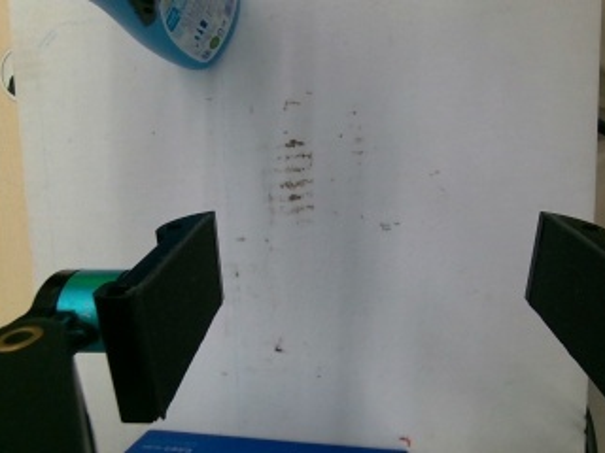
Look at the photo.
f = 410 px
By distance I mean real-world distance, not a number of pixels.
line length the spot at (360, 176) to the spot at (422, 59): 10.6 cm
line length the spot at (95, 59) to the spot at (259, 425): 36.4 cm
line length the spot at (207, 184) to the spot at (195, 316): 29.0 cm
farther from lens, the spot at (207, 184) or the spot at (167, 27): the spot at (207, 184)
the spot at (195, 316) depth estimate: 9.2 cm
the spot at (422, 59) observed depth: 32.0 cm
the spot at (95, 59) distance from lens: 38.4 cm
